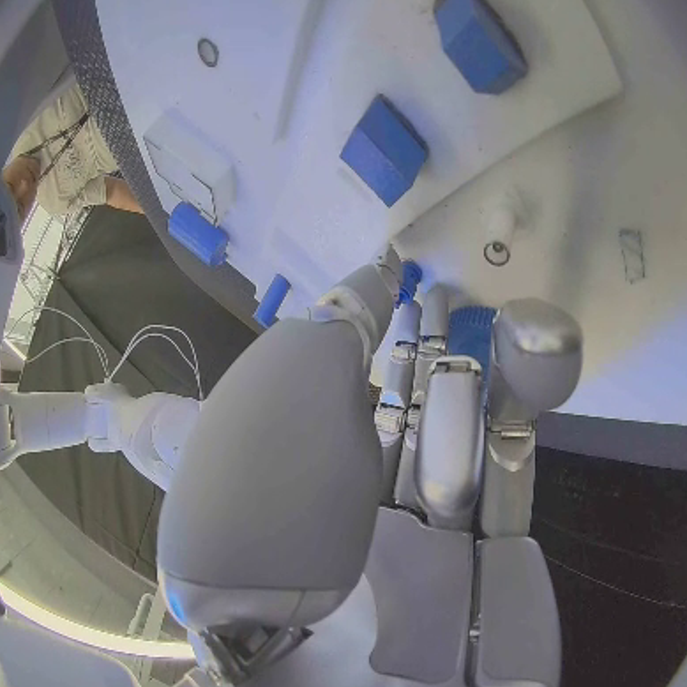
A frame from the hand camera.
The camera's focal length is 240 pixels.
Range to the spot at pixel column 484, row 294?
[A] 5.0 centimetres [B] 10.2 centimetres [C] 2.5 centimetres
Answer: B
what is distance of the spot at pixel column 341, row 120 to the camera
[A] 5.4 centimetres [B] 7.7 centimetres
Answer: B
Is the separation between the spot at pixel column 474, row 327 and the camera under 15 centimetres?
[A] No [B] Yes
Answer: B
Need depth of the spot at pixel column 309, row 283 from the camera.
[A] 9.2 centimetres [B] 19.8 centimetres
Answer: B
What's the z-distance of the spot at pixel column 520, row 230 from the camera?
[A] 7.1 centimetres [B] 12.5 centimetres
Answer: A
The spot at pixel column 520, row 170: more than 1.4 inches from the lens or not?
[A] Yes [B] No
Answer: A
